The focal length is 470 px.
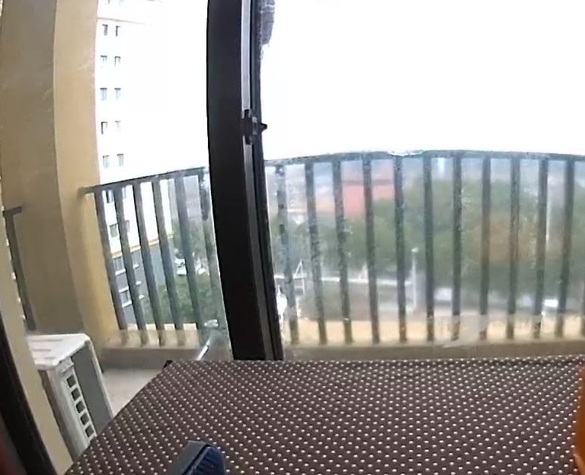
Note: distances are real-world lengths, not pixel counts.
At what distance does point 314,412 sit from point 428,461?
166mm

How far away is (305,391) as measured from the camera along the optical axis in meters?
0.595

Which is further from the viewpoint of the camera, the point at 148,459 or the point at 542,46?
the point at 542,46

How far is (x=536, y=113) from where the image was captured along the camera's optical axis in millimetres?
691

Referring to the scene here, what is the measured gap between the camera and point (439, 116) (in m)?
0.735

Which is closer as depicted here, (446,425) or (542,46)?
(446,425)

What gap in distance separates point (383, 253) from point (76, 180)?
6.455 feet

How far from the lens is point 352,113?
762 mm

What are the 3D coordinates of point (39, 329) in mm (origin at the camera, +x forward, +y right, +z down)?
(2356, -1484, 447)

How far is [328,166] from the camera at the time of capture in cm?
80.2

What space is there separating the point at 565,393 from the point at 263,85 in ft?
2.196

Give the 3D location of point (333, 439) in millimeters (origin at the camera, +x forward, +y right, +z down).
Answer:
(484, 38, 223)

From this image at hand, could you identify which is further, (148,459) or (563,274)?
(563,274)

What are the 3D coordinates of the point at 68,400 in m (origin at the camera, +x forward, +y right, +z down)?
(1.421, -0.809, 0.511)

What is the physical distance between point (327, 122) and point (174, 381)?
1.566 ft

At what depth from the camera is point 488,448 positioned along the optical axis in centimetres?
42.0

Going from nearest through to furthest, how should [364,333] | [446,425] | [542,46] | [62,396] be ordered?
[446,425] → [542,46] → [364,333] → [62,396]

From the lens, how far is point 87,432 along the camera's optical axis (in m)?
1.448

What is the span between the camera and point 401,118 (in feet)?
2.453

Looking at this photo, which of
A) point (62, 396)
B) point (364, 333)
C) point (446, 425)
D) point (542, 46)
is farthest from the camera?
point (62, 396)

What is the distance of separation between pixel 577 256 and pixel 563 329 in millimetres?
153

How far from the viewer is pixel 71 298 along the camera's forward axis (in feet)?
7.444

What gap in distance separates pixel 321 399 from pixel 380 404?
0.080m
